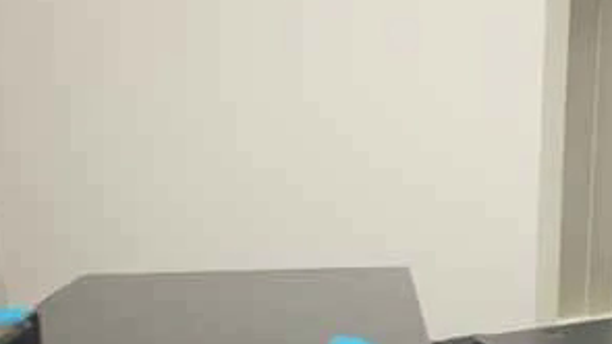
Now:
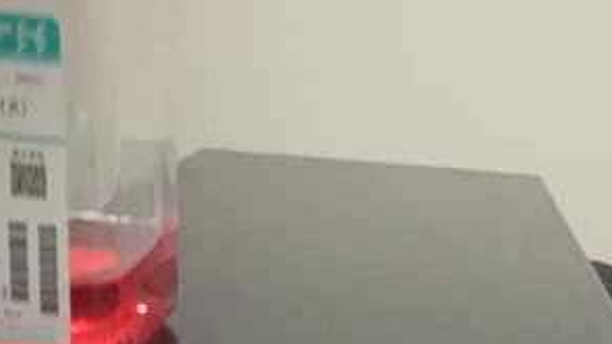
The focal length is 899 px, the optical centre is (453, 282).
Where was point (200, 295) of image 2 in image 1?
out of view
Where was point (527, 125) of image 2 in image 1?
[411, 214]
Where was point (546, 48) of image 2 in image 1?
[420, 143]
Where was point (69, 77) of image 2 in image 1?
out of view
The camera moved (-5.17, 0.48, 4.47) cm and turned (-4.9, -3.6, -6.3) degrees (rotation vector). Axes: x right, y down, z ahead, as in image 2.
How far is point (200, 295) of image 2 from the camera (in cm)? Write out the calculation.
Same point in image 1: out of view, so can't triangulate
Depth by eye ≈ 35.5 cm
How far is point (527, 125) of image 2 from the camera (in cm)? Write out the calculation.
Same point in image 1: (411, 214)
Lens distortion: small
Without the rotation = (411, 214) rotated by (4.9, 3.6, 6.3) degrees = (479, 135)
Parallax in x = 479 - 527 = -48 px
Pixels from centre = 479 - 453 = 26 px
Depth = (focal length × move right - pixels from centre × move ahead) / parallax = (899 × (-5.17) - 26 × 4.47) / (-48) = (-4647.83 - 116.22) / (-48) = -4764.05 / (-48) = 99.3 cm
